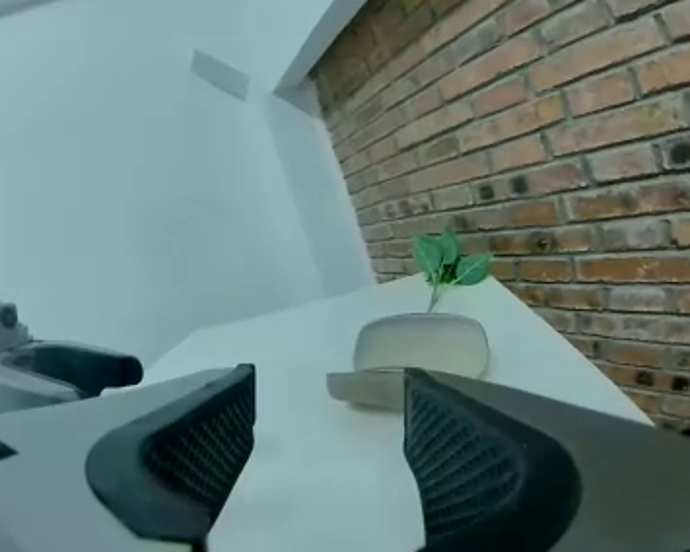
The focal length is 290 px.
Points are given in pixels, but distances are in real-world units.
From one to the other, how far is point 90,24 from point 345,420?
1.407 m

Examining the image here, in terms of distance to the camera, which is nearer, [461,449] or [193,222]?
[461,449]

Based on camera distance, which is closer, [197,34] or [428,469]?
[428,469]

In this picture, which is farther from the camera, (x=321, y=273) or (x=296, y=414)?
(x=321, y=273)

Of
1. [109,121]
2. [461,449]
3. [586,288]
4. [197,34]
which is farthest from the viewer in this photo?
[197,34]

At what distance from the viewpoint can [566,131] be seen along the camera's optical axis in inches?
15.66

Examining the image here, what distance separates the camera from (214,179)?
0.882 metres

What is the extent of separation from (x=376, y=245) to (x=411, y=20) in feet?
2.204

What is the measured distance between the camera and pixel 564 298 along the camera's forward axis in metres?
0.530

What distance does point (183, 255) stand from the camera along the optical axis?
855 mm

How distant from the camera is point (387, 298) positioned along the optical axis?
63.5 cm

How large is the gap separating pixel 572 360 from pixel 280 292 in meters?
0.868

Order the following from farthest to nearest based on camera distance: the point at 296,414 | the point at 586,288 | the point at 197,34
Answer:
the point at 197,34 > the point at 586,288 > the point at 296,414

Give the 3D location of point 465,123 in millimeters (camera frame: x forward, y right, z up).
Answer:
(545, 261, 312)

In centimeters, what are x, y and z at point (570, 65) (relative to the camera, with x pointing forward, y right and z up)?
(33.7, 37.6, 32.0)

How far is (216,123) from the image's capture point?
2.842 ft

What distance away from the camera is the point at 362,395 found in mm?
294

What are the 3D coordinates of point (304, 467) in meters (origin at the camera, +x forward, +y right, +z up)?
(0.274, -0.037, -0.193)

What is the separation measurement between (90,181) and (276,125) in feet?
2.095

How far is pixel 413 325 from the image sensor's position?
370 mm

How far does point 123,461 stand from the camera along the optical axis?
0.136 feet

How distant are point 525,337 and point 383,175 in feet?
1.978

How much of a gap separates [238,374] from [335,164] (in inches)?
38.04
